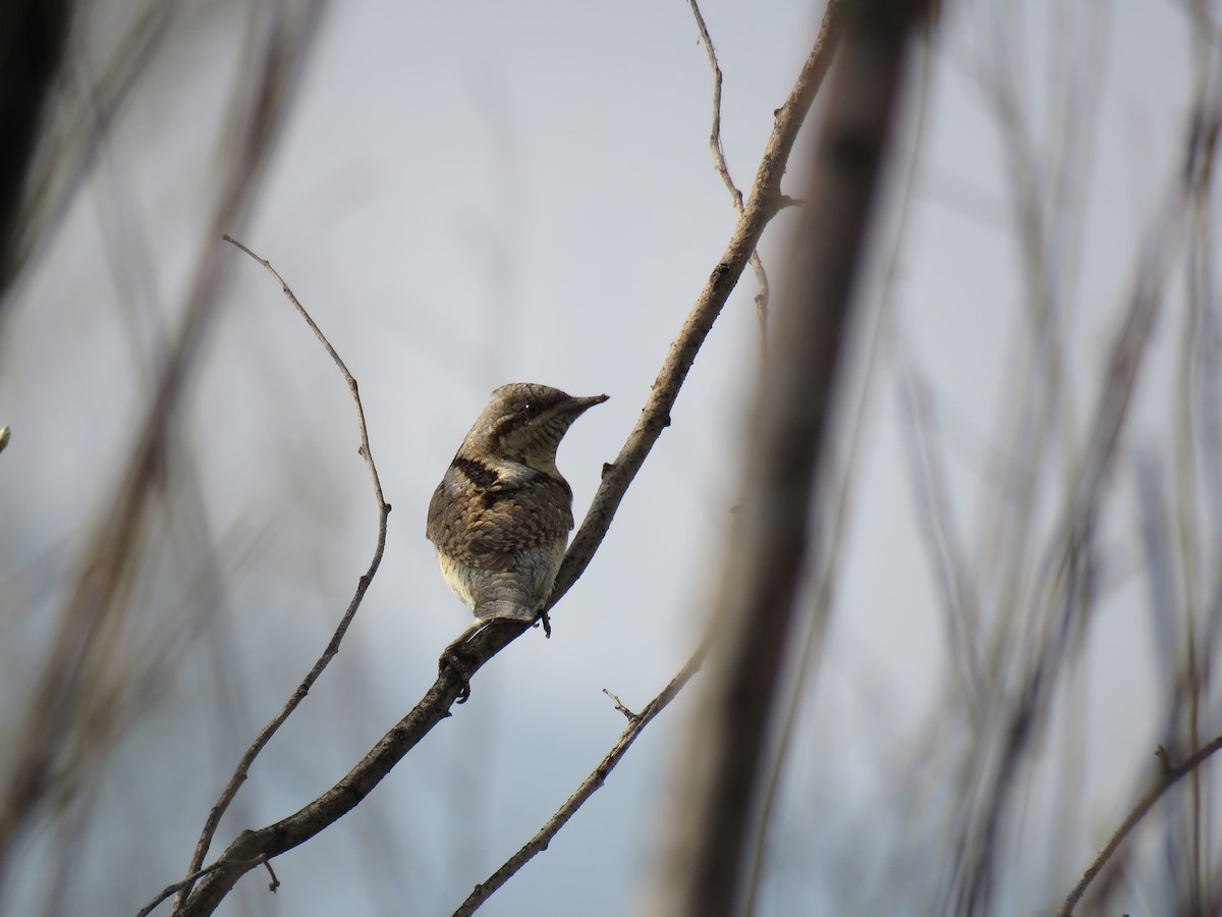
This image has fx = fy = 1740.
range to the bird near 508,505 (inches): 25.7
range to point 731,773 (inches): 12.6
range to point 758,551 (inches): 12.7
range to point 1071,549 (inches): 14.8
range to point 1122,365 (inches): 14.8
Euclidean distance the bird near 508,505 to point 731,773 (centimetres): 34.0
